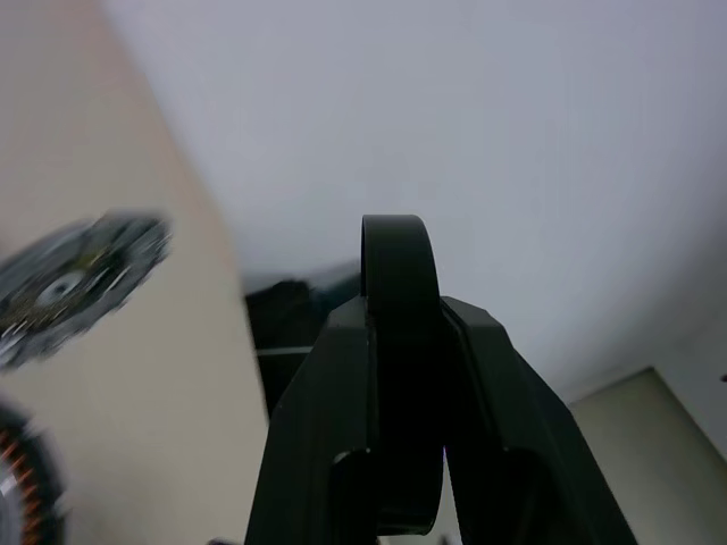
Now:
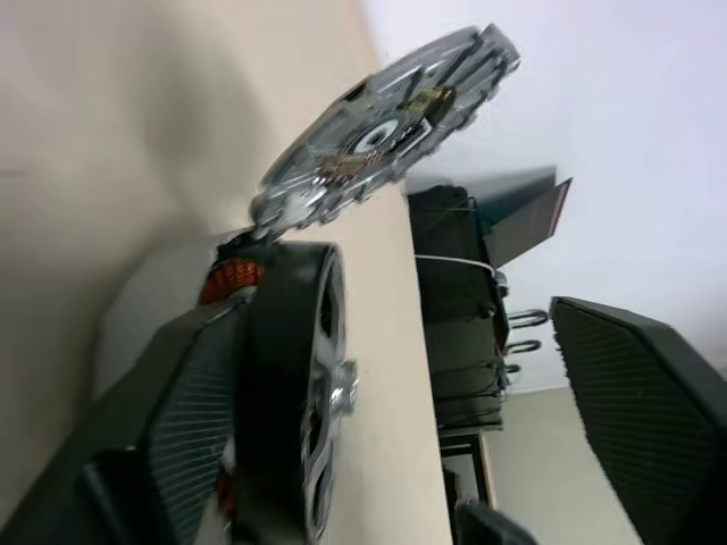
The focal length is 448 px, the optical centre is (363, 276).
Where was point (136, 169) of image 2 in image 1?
out of view
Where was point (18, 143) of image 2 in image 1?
out of view
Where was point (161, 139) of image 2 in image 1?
out of view
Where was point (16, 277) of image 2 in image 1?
out of view
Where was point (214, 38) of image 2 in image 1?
out of view
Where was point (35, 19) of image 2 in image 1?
out of view
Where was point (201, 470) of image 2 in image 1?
on the gripper
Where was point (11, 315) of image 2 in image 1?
out of view
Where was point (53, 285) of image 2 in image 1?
out of view
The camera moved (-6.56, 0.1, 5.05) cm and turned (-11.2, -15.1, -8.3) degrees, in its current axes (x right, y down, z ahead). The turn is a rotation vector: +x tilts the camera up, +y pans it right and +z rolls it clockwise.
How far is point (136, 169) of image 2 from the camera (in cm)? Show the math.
In image 1: out of view, so can't triangulate
Estimated depth ≈ 12.4 cm
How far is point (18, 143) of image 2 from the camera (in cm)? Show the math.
In image 1: out of view, so can't triangulate
Estimated depth ≈ 9.1 cm
